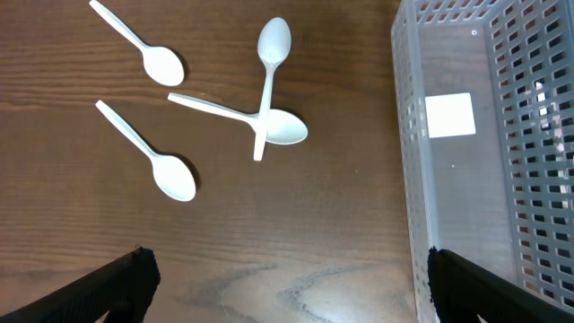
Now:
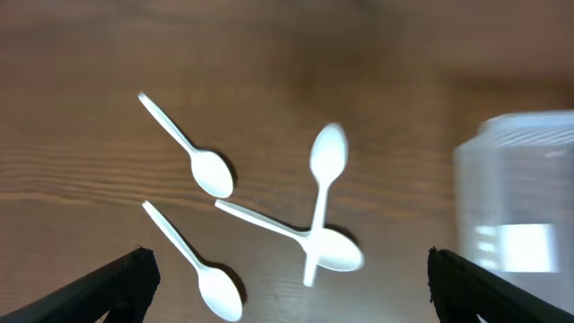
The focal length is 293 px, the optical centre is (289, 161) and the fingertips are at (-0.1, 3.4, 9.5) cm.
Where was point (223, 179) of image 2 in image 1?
[175, 71]
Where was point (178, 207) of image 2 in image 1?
[132, 104]
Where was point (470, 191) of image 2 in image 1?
[401, 69]
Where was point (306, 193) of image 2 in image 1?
[255, 80]
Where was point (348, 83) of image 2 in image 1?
out of view
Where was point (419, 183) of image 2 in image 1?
[360, 65]
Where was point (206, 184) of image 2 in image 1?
[159, 77]
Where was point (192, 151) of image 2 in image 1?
[143, 47]
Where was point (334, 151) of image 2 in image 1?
[279, 41]
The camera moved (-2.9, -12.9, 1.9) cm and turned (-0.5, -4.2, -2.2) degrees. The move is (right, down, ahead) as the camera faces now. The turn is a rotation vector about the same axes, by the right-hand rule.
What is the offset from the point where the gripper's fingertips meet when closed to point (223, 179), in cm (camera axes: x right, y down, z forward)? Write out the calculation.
Match in image 1: (175, 71)
Lens distortion: small
With the camera's turn undone = (175, 71) rotated by (0.5, 4.2, 2.2) degrees = (202, 67)
Disparity in y = 67 - 179 = -112 px
Pixels from centre = 67 - 161 = -94 px
Depth = (focal length * move down - pixels from centre * move ahead) / disparity = (293 * (-12.9) - (-94) * 1.9) / (-112) = (-3779.7 - (-178.6)) / (-112) = -3601.1 / (-112) = 32.2 cm
Right of the camera = (x - centre x) * depth / focal length = (223 - 289) * 32.2 / 293 = -7.3 cm
Down from the camera = (y - centre y) * depth / focal length = (179 - 161) * 32.2 / 293 = 2.0 cm
Offset = (right, down, depth) - fingertips = (-7.3, 2.0, 32.2) - (-0.1, 3.4, 9.5) = (-7.2, -1.4, 22.7) cm
Between the fingers? no
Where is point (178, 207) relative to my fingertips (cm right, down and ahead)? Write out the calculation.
Match in image 1: (132, 104)
Lens distortion: small
With the camera's turn undone = (132, 104) rotated by (0.5, 4.2, 2.2) degrees = (161, 98)
Disparity in y = 98 - 207 = -109 px
Pixels from centre = 98 - 161 = -63 px
Depth = (focal length * move down - pixels from centre * move ahead) / disparity = (293 * (-12.9) - (-63) * 1.9) / (-109) = (-3779.7 - (-119.7)) / (-109) = -3660 / (-109) = 33.6 cm
Right of the camera = (x - centre x) * depth / focal length = (178 - 289) * 33.6 / 293 = -12.7 cm
Down from the camera = (y - centre y) * depth / focal length = (207 - 161) * 33.6 / 293 = 5.3 cm
Offset = (right, down, depth) - fingertips = (-12.7, 5.3, 33.6) - (-0.1, 3.4, 9.5) = (-12.6, 1.9, 24.1) cm
Between the fingers? no
